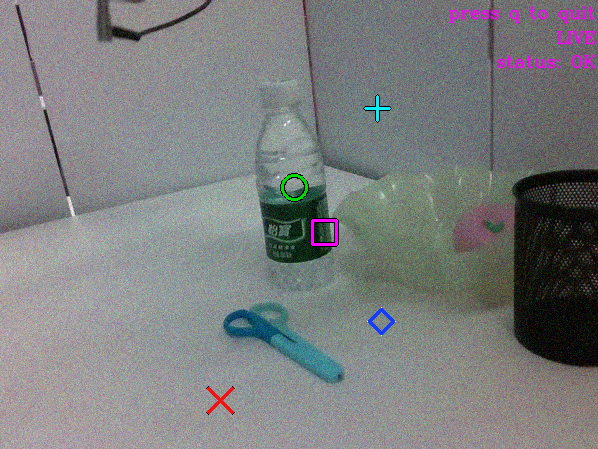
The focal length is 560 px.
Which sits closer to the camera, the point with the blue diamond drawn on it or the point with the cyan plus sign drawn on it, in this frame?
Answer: the point with the blue diamond drawn on it
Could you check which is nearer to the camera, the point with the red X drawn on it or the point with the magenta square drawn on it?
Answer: the point with the red X drawn on it
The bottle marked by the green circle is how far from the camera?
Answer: 463 mm
